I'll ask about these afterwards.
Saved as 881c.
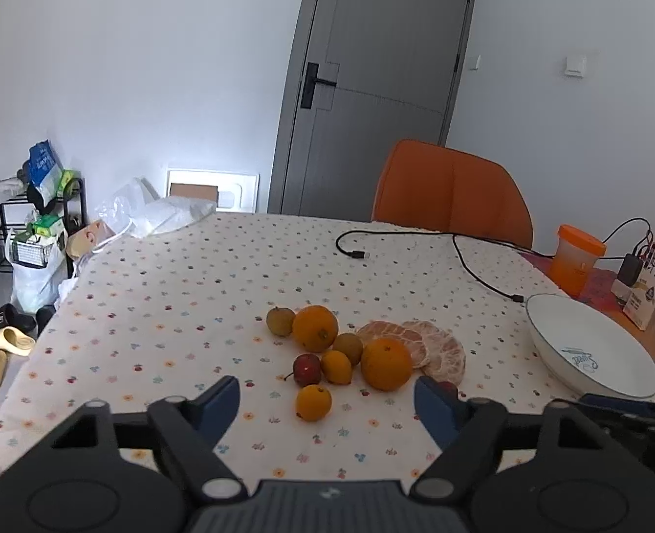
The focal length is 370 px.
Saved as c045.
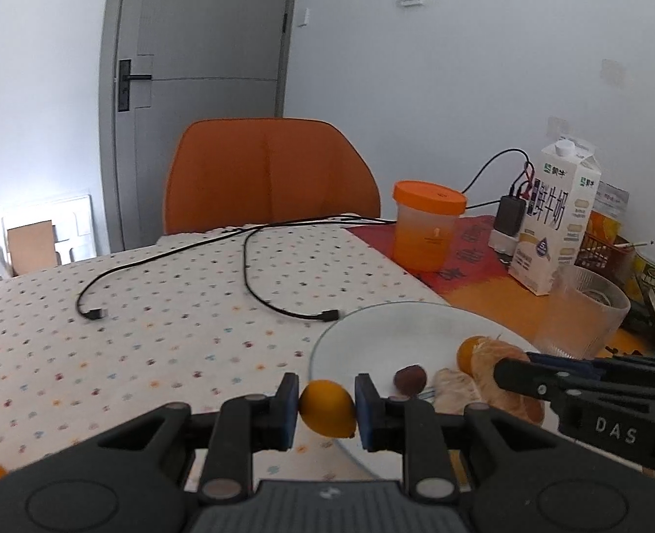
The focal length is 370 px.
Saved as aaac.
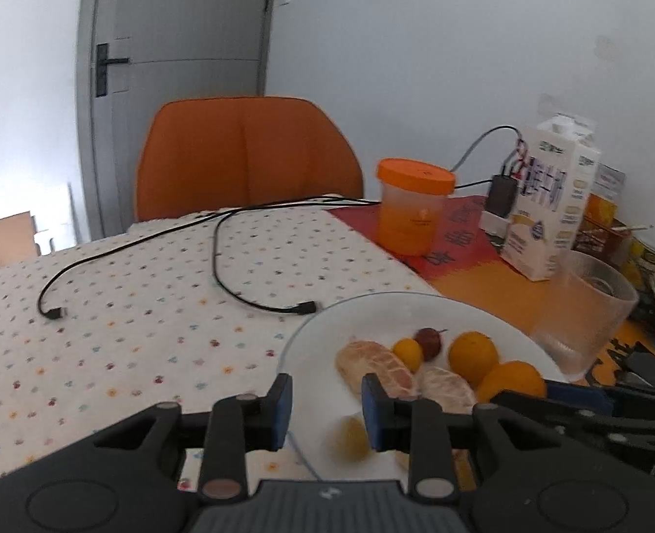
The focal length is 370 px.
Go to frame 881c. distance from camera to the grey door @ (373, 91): 1.7 m.
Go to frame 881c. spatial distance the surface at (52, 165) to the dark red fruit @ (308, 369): 1.8 m.
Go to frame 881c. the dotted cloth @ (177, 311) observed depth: 0.3 m.
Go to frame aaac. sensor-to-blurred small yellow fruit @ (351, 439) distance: 0.2 m.
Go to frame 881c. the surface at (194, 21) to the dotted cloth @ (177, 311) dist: 1.7 m.
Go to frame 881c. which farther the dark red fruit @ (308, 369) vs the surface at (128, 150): The surface at (128, 150).
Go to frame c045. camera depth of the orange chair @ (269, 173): 0.8 m.
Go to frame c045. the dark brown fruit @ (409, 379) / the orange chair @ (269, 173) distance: 0.6 m.
